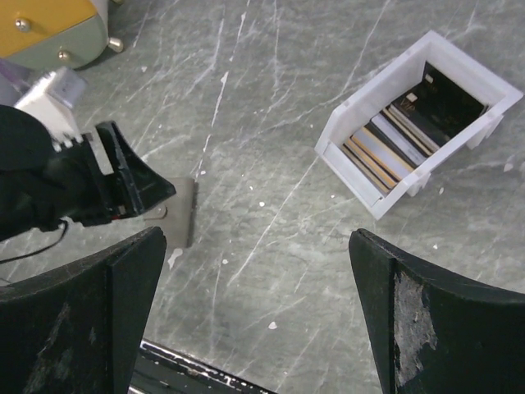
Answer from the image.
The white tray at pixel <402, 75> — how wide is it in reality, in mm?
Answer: 122 millimeters.
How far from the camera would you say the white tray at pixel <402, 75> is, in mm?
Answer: 377 millimeters.
